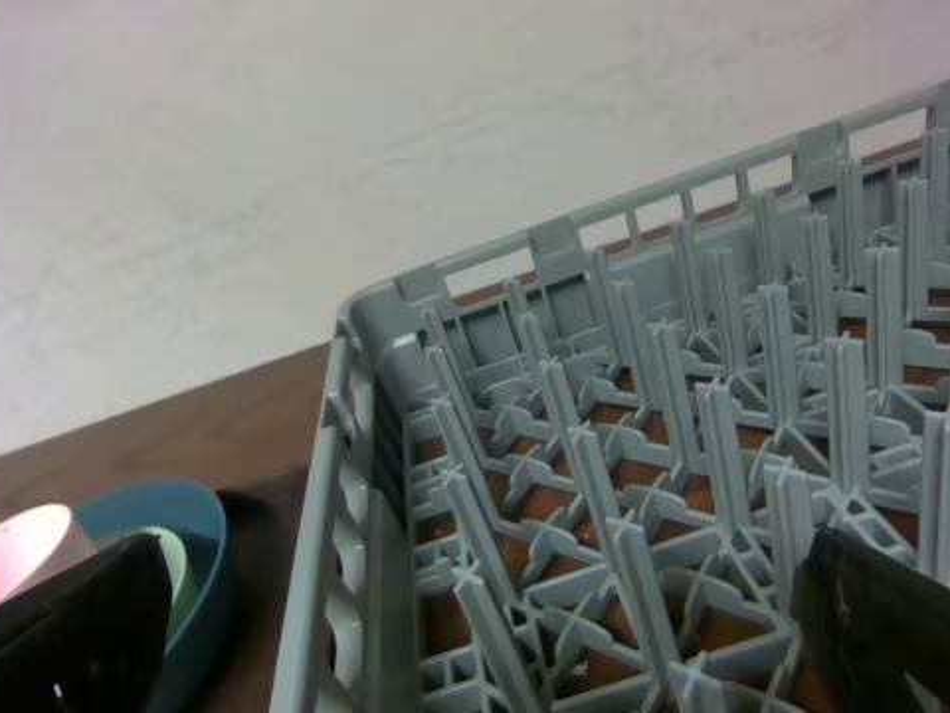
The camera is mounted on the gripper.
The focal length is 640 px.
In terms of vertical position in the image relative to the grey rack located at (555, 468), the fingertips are further down.
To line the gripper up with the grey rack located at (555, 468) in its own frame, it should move 45 mm to the right and 138 mm down.
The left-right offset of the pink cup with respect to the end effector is 221 mm to the left.
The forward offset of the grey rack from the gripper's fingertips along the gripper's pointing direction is 232 mm.
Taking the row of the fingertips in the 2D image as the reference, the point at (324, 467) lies above it.
